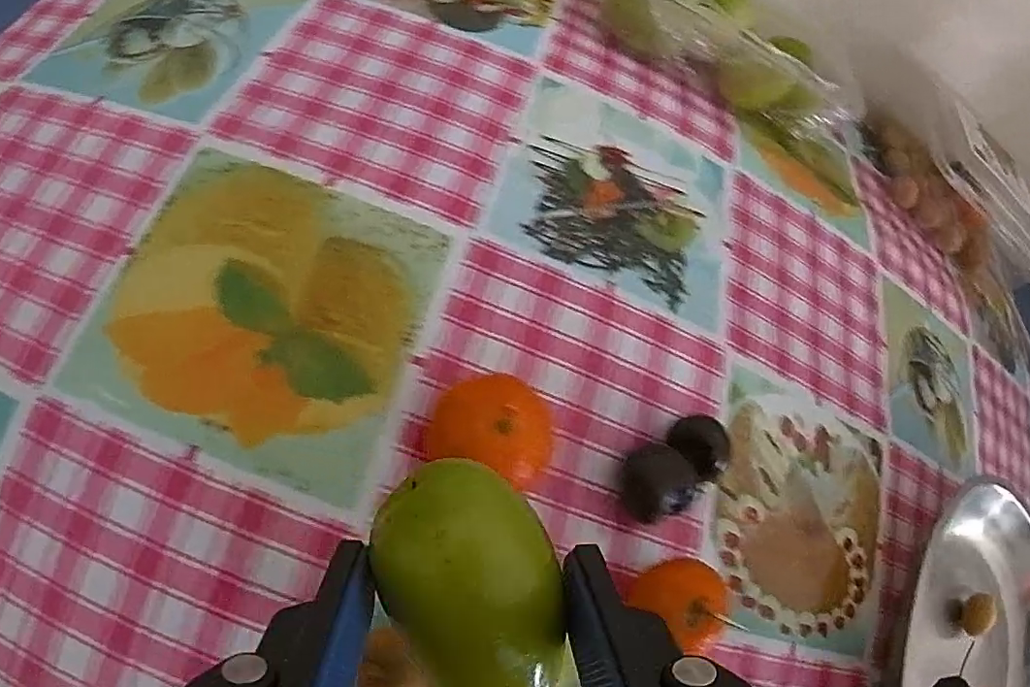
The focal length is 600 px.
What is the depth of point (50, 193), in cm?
18.9
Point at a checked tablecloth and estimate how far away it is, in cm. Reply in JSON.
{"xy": [355, 106], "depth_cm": 23.9}
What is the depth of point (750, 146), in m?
0.306
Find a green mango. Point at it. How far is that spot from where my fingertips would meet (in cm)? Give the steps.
Where the fingertips would meet: pixel (460, 555), depth ≈ 13.1 cm
Green mango: pixel (473, 596), depth ≈ 9.7 cm
Forward = object depth − fingertip depth = 9.7 − 13.1 = -3.4 cm
Right of the fingertips ≈ 0.2 cm
Down from the fingertips ≈ -0.2 cm
Straight-line distance = √(forward² + right² + down²) = √((-3.4)² + 0.2² + (-0.2)²) = 3.4 cm
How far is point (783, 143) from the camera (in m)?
0.325
